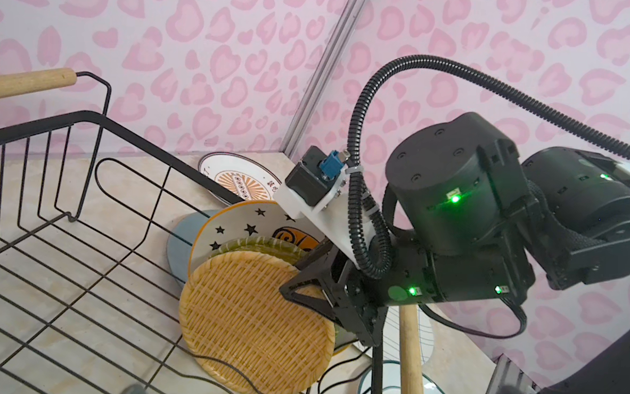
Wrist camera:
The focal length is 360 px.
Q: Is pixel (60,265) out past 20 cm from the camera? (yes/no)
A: Yes.
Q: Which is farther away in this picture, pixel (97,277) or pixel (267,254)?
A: Pixel (97,277).
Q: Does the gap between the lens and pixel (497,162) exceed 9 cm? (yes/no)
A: Yes.
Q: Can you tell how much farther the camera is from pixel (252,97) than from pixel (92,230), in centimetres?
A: Approx. 34.5 cm.
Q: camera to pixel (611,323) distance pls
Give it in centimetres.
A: Approx. 66.0 cm.
